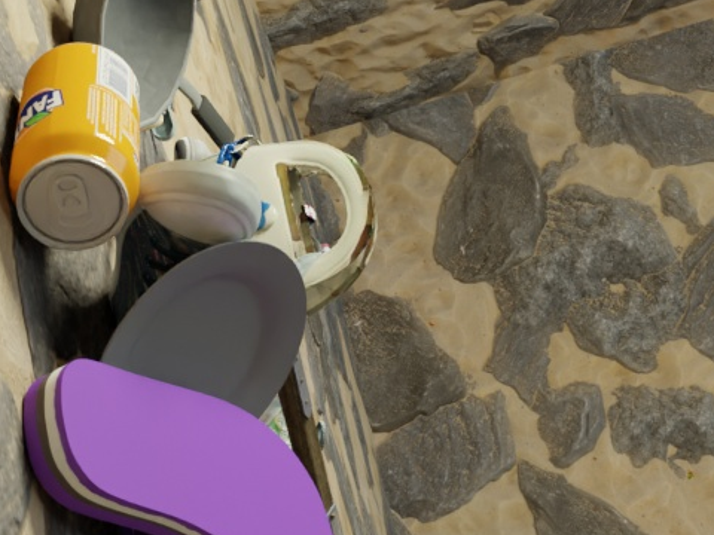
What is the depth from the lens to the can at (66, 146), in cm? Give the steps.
Edges: (77, 42), (71, 250)
True size parallel to the image plane ≈ 13.2 cm
Size in the image = √((77 - 71)² + (250 - 42)²) = 208 px
Focal length ≈ 1360 px
Depth = focal length · true size / size in the image = 1360 · 13.2 / 208 = 86.3 cm
